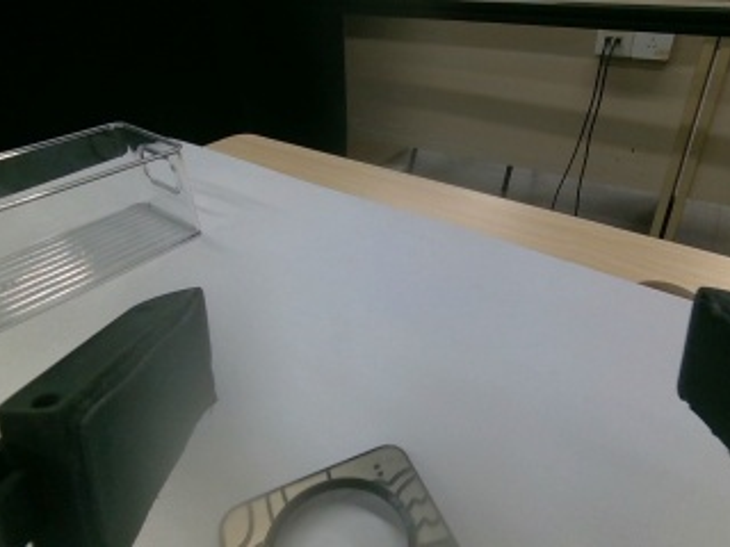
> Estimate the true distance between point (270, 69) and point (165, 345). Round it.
Approximately 1.2 m.
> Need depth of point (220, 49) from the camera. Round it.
Approximately 1.1 m.
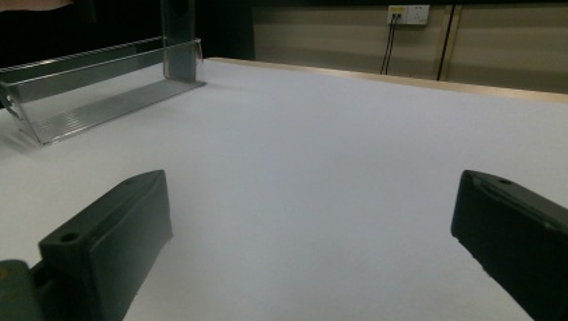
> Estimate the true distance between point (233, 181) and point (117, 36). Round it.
Approximately 1.0 m.
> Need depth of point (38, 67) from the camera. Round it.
Approximately 0.4 m.
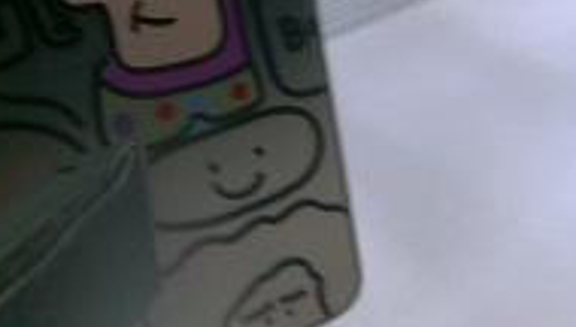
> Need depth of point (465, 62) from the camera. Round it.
Approximately 0.3 m.
